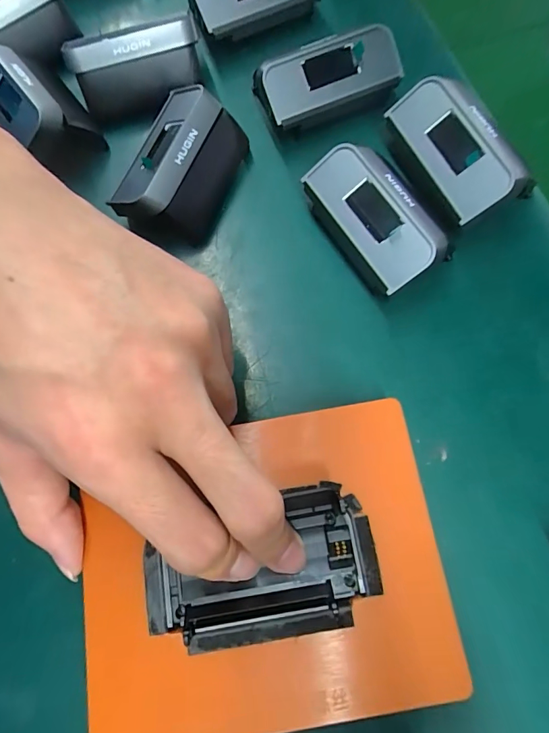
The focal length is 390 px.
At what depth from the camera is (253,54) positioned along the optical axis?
23.8 cm

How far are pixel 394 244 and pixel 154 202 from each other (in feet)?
0.382

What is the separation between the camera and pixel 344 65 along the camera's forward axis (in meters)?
0.205

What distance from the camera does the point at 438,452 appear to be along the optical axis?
179mm

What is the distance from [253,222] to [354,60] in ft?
0.320

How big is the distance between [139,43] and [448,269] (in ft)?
0.667

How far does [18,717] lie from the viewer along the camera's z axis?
15.7 centimetres

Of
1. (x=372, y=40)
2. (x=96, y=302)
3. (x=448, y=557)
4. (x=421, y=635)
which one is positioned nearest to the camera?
(x=96, y=302)

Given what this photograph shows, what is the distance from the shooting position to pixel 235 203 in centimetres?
21.7

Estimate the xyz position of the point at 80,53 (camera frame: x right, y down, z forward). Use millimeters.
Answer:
(-103, -167, 209)

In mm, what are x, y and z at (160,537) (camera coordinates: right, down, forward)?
(-33, 50, 114)

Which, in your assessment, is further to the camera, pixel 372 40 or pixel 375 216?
pixel 372 40

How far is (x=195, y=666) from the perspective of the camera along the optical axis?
0.150 meters

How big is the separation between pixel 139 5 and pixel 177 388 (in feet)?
0.982

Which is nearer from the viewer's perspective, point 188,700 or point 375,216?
point 188,700

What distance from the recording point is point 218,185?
8.26 inches

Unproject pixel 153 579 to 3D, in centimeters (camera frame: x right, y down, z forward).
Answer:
(-4.7, 8.3, 15.3)

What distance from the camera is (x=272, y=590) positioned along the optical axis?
5.95 inches

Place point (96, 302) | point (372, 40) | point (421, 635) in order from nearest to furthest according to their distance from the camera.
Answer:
point (96, 302)
point (421, 635)
point (372, 40)

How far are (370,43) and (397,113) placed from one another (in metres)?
0.040

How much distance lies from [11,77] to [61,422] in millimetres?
208

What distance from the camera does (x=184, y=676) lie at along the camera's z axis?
0.488 feet
